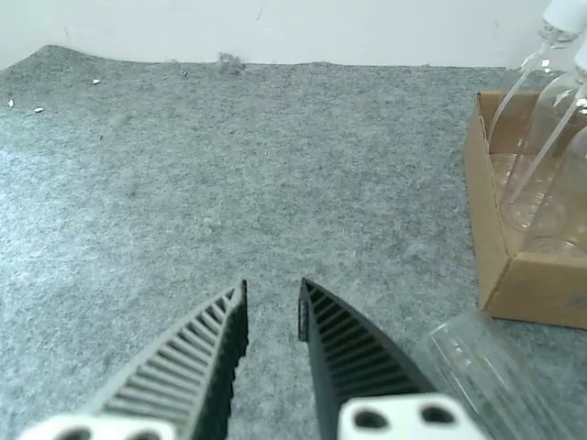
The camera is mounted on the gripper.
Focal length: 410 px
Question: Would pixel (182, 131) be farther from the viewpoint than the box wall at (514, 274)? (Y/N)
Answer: Y

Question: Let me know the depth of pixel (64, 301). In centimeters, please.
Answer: 29.0 centimeters

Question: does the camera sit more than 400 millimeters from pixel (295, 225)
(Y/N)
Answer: N

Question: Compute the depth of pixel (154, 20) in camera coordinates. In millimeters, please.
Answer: 501 millimeters

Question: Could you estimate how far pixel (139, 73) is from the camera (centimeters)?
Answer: 52.1 centimeters

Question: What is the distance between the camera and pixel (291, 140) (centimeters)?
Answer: 38.9 centimeters

